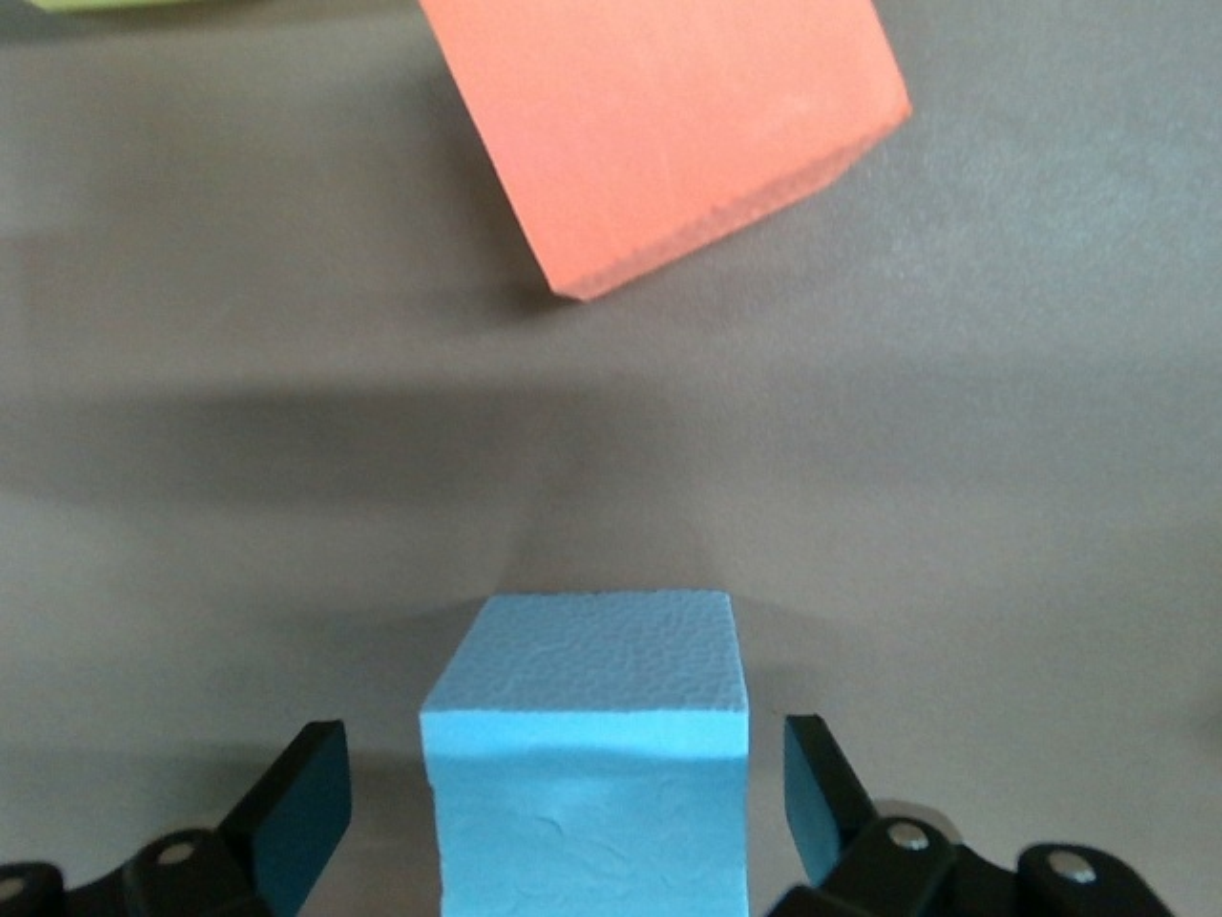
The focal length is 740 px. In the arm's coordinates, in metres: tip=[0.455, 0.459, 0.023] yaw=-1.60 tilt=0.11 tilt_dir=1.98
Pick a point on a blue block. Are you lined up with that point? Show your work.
Blue block: pixel (583, 721)
Going straight down, the gripper lands at: (566, 730)
Gap right in the image ≈ 0.008 m
Gap up in the image ≈ 0.021 m
Image right, in the arm's axes = (cos(yaw), sin(yaw)) = (cos(-1.60), sin(-1.60)) = (-0.029, -1.000)
Image up, in the arm's axes = (-sin(yaw), cos(yaw)) = (1.000, -0.029)
Move = gap right × image right + gap up × image up = 0.008 × (-0.029, -1.000) + 0.021 × (1.000, -0.029) = (0.021, -0.009) m
Target = tip + move = (0.455, 0.459) + (0.021, -0.009) = (0.476, 0.450) m
Length of the move = √(0.021² + (-0.009)²) = 0.023 m
Lined up (within 0.02 m)? 0.023 ≥ 0.02, so no
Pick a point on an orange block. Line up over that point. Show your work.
Orange block: pixel (646, 125)
Going straight down, the gripper lands at: (566, 730)
Gap right in the image ≈ 0.020 m
Gap up in the image ≈ 0.117 m
Image right, in the arm's axes = (cos(yaw), sin(yaw)) = (cos(-1.60), sin(-1.60)) = (-0.029, -1.000)
Image up, in the arm's axes = (-sin(yaw), cos(yaw)) = (1.000, -0.029)
Move = gap right × image right + gap up × image up = 0.020 × (-0.029, -1.000) + 0.117 × (1.000, -0.029) = (0.116, -0.023) m
Target = tip + move = (0.455, 0.459) + (0.116, -0.023) = (0.571, 0.436) m
Length of the move = √(0.116² + (-0.023)²) = 0.118 m
Lined up to begin with (within 0.02 m)? 0.118 ≥ 0.02, so no
